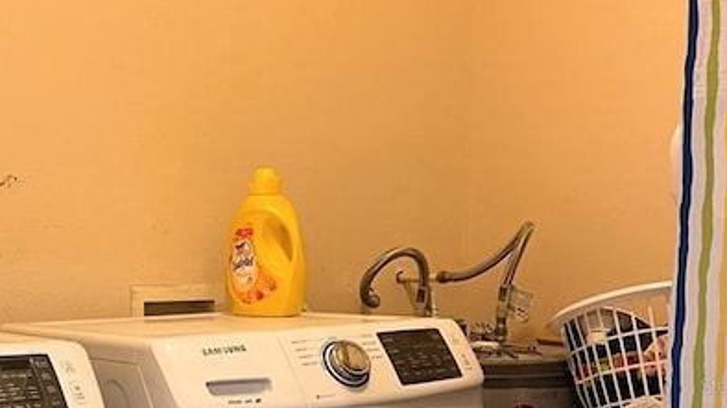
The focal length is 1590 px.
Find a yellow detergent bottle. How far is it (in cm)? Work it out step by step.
Location: (266, 252)
Endpoints: (262, 167), (268, 318)
Size in the image = √((268 - 262)² + (318 - 167)²) = 151 px
True size ≈ 27.1 cm
Distance = focal length × true size / size in the image = 1590 × 27.1 / 151 = 285.4 cm
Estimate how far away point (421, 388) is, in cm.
248.7
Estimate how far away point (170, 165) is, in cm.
306.2
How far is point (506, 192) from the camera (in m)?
3.412
